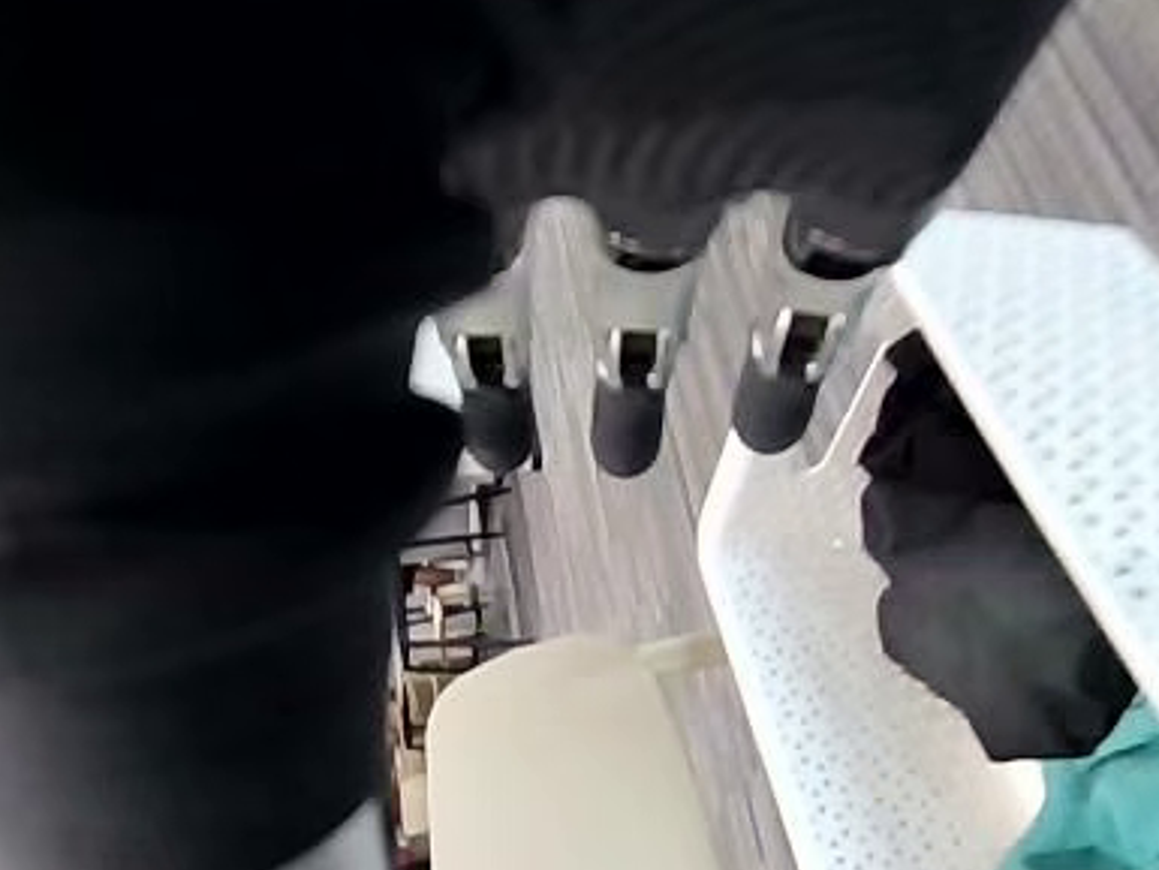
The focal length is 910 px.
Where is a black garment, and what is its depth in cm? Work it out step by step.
Pixel: (982, 615)
Opposite edges: (871, 441), (1065, 756)
Span in pixels = √((1065 - 871)² + (756 - 441)²) = 370 px
True span ≈ 17.2 cm
Depth = focal length · true span / span in pixels = 910 · 17.2 / 370 = 42.3 cm
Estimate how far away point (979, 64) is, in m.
0.065
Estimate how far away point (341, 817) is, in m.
0.083
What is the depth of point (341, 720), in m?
0.077
